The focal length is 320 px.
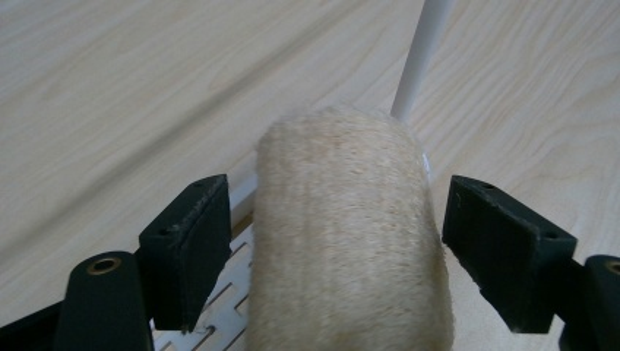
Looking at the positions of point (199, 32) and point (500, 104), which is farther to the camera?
point (199, 32)

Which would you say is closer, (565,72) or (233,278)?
(233,278)

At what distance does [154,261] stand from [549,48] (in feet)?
0.816

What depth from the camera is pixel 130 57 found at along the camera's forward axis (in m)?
0.200

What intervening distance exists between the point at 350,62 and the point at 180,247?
16.5 centimetres

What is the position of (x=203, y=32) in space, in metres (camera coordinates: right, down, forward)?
(-0.071, -0.095, 0.210)

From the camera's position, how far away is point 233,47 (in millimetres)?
203

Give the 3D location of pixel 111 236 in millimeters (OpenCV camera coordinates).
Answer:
(-94, 29, 149)

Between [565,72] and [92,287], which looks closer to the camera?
[92,287]

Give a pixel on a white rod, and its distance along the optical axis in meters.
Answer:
[420,56], 0.104 meters

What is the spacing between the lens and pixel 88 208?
156 millimetres

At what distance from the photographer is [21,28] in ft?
0.699

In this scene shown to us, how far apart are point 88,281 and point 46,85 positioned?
0.192 m

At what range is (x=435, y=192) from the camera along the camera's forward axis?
0.157 m

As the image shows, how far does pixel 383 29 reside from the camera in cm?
20.9

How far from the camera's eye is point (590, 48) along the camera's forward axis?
0.200 metres

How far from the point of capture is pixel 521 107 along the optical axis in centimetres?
18.0

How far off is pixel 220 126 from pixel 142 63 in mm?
73
